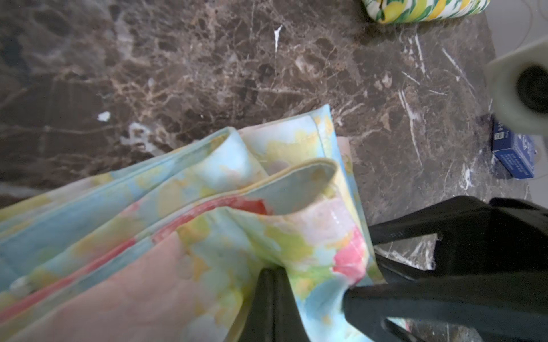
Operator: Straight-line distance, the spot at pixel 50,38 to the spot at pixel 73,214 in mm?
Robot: Roughly 64 millimeters.
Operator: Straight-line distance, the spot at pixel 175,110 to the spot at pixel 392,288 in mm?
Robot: Roughly 122 millimeters.
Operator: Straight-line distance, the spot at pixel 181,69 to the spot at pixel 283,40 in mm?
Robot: Roughly 67 millimeters.
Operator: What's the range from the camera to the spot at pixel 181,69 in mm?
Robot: Around 94 millimeters.
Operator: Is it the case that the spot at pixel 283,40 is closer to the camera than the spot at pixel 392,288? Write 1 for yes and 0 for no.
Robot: 0
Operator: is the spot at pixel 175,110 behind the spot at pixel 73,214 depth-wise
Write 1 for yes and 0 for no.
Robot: 1
